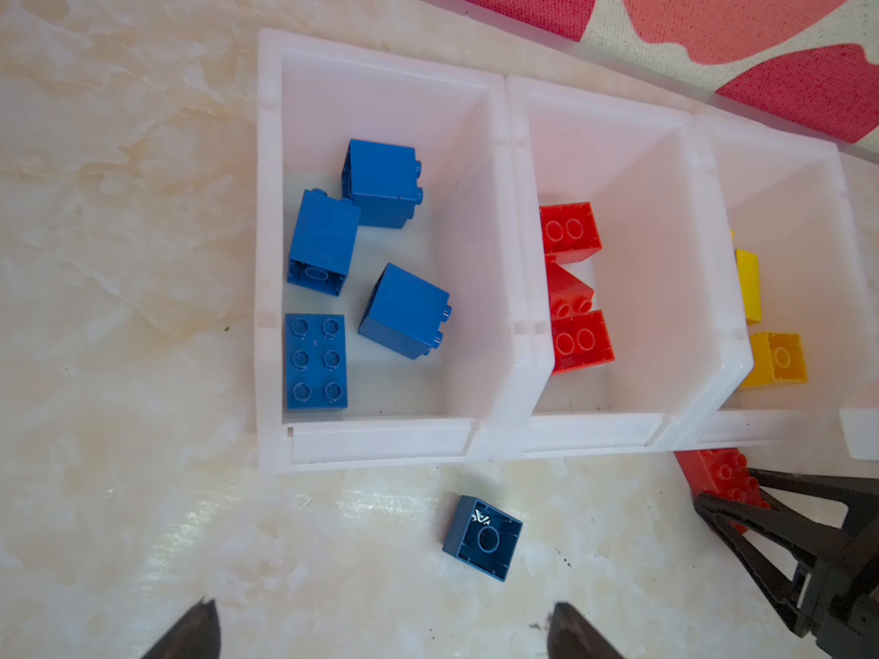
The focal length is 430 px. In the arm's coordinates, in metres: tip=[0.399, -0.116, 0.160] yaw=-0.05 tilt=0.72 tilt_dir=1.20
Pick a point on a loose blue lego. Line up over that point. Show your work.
Loose blue lego: pixel (484, 537)
Spot straight below the gripper: (312, 536)
Gap right in the image ≈ 0.092 m
Gap up in the image ≈ -0.001 m
Image right, in the arm's axes = (cos(yaw), sin(yaw)) = (cos(-0.05), sin(-0.05)) = (0.999, -0.050)
Image up, in the arm's axes = (-sin(yaw), cos(yaw)) = (0.050, 0.999)
Move = gap right × image right + gap up × image up = 0.092 × (0.999, -0.050) + (-0.001) × (0.050, 0.999) = (0.092, -0.006) m
Target = tip + move = (0.399, -0.116) + (0.092, -0.006) = (0.491, -0.122) m
Length of the move = √(0.092² + (-0.006)²) = 0.092 m
Lined up to begin with (within 0.02 m)? 0.092 ≥ 0.02, so no
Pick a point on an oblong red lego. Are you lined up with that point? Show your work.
Oblong red lego: pixel (720, 474)
Spot straight below the gripper: (312, 536)
Gap right in the image ≈ 0.258 m
Gap up in the image ≈ 0.030 m
Image right, in the arm's axes = (cos(yaw), sin(yaw)) = (cos(-0.05), sin(-0.05)) = (0.999, -0.050)
Image up, in the arm's axes = (-sin(yaw), cos(yaw)) = (0.050, 0.999)
Move = gap right × image right + gap up × image up = 0.258 × (0.999, -0.050) + 0.030 × (0.050, 0.999) = (0.259, 0.017) m
Target = tip + move = (0.399, -0.116) + (0.259, 0.017) = (0.658, -0.099) m
Length of the move = √(0.259² + 0.017²) = 0.260 m
Lined up (within 0.02 m)? 0.260 ≥ 0.02, so no
